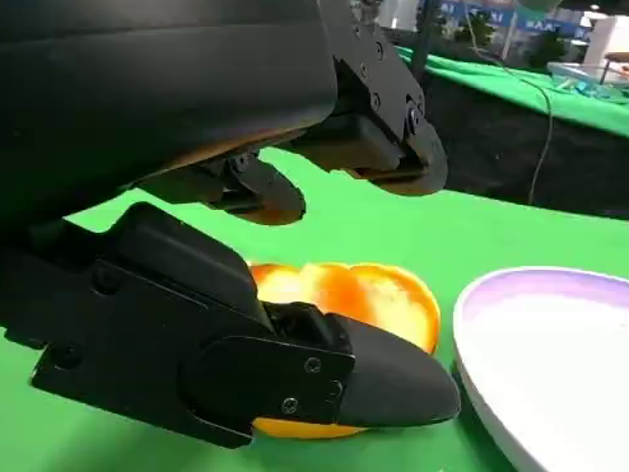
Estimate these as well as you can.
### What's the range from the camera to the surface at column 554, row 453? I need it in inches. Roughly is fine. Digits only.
7

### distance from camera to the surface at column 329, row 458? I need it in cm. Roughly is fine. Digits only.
16

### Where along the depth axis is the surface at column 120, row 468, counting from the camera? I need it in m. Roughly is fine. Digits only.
0.15

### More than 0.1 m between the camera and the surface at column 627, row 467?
yes

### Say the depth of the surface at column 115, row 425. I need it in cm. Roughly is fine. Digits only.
17

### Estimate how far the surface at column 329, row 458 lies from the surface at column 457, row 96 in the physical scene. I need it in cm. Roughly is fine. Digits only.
75

